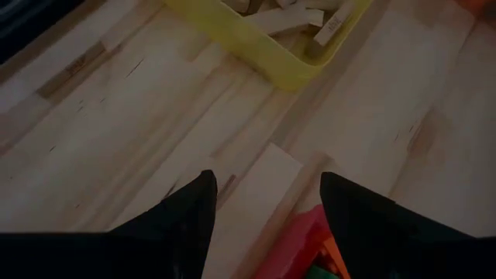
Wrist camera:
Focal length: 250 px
how far do the fingers have to go forward to get to the wooden block located at (245, 212)
(Unit: cm) Return JSON.
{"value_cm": 10.6}
what sideways move puts the gripper in line with the wooden block located at (245, 212)? (Unit: cm) Return JSON. Positive means right.
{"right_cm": -1.5}
32 cm forward along the gripper axis — would that still leave it short of the yellow tray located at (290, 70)? Return JSON.
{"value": false}
In this wrist-cam shot, should you move up or down to point straight at the yellow tray? Return JSON.
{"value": "up"}
For the hand to aim right at the wooden block located at (245, 212), up or down according to its camera? Return JSON.
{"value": "down"}
The gripper must shift which way to line up with the yellow tray, left or right? Return JSON.
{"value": "right"}
